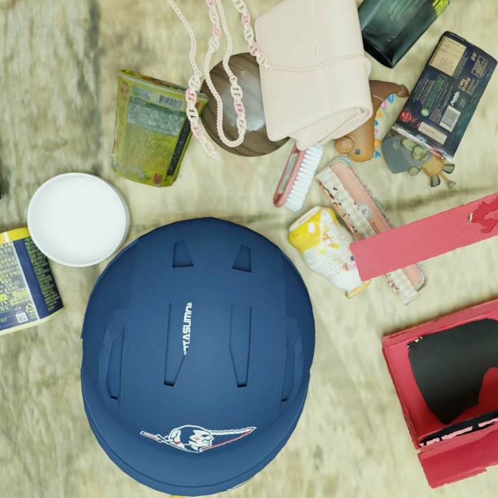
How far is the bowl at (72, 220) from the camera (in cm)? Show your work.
Edge pixels: (26, 220), (130, 220)
Physical span ≈ 11.6 cm
Span in pixels = 130 - 26 = 104 px
Focal length ≈ 630 px
Depth = focal length · physical span / span in pixels = 630 · 11.6 / 104 = 70.3 cm
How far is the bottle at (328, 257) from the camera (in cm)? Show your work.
Edge pixels: (302, 215), (361, 291)
Physical span ≈ 11.0 cm
Span in pixels = √((361 - 302)² + (291 - 215)²) = 96 px
Depth = focal length · physical span / span in pixels = 630 · 11.0 / 96 = 72.2 cm
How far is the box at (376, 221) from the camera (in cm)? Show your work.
Edge pixels: (328, 164), (418, 297)
Physical span ≈ 18.3 cm
Span in pixels = √((418 - 328)² + (297 - 164)²) = 161 px
Depth = focal length · physical span / span in pixels = 630 · 18.3 / 161 = 71.6 cm
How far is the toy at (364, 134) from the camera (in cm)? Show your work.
Edge pixels: (393, 82), (349, 158)
Physical span ≈ 10.1 cm
Span in pixels = √((393 - 349)² + (158 - 82)²) = 88 px
Depth = focal length · physical span / span in pixels = 630 · 10.1 / 88 = 72.3 cm
